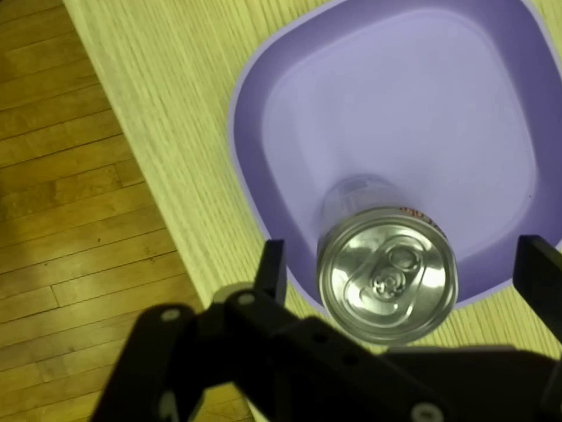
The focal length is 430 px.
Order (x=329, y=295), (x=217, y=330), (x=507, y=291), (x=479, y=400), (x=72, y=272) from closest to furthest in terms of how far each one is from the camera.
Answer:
(x=479, y=400), (x=217, y=330), (x=329, y=295), (x=507, y=291), (x=72, y=272)

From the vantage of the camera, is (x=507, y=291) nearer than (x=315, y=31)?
No

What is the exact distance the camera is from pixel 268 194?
26.5cm

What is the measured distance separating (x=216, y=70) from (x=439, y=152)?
0.14 meters

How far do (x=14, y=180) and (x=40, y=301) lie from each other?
0.31 meters

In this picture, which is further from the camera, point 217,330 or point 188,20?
point 188,20

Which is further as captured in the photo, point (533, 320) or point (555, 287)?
point (533, 320)

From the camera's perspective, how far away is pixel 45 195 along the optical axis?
1.08 metres

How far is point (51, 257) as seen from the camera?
110.9 cm

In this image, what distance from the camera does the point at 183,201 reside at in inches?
11.13

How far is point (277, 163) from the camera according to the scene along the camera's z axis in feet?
0.88

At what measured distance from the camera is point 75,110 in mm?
1033

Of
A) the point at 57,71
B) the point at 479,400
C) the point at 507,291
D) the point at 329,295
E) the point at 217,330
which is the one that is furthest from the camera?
the point at 57,71

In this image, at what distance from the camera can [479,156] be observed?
0.840 ft

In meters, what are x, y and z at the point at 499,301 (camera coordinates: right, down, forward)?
(0.145, 0.060, 0.273)

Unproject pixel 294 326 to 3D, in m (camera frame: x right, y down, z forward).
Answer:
(0.003, 0.026, 0.097)

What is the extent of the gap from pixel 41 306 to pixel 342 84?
112.7 cm

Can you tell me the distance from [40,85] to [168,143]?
0.92 m

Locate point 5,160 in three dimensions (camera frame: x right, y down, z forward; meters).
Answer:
(-0.640, -0.117, 1.068)

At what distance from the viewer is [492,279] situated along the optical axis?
260 mm

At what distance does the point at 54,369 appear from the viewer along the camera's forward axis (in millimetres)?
1167

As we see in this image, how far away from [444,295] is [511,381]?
3.08 inches

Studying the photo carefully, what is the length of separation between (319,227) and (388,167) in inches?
2.26
